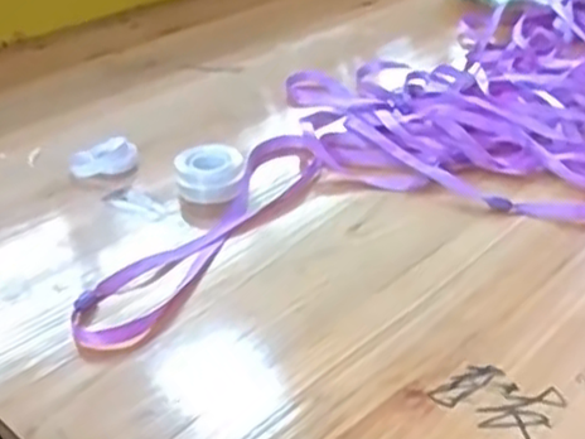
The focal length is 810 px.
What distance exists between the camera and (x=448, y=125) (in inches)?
24.80

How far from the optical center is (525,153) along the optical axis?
60.7 centimetres

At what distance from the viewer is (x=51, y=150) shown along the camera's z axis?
2.090 feet

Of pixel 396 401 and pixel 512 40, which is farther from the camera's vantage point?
pixel 512 40

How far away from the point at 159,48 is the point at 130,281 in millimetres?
409

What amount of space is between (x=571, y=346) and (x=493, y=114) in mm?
263

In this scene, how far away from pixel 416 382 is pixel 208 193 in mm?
228

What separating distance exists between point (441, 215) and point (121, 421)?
0.854ft

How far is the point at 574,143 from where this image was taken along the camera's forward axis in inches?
24.56

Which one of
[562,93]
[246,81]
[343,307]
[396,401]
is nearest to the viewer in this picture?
[396,401]

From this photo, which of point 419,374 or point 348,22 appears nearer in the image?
point 419,374

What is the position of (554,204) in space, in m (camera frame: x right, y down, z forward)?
(0.181, -0.010, 0.563)

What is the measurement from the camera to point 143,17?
929mm

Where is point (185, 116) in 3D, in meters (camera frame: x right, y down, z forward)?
(-0.091, -0.088, 0.696)

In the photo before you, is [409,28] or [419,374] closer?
[419,374]

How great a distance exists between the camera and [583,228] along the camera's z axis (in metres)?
0.533

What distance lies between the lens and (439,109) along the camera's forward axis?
65.4 cm

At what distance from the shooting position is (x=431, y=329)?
45.5 cm

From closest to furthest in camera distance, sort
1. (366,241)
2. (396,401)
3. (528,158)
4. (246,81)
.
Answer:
(396,401)
(366,241)
(528,158)
(246,81)

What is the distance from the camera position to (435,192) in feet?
1.877

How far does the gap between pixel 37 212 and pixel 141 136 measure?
12.6 cm

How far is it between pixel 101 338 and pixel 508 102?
39.2cm

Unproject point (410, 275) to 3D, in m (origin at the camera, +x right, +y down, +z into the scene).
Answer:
(0.072, 0.034, 0.498)
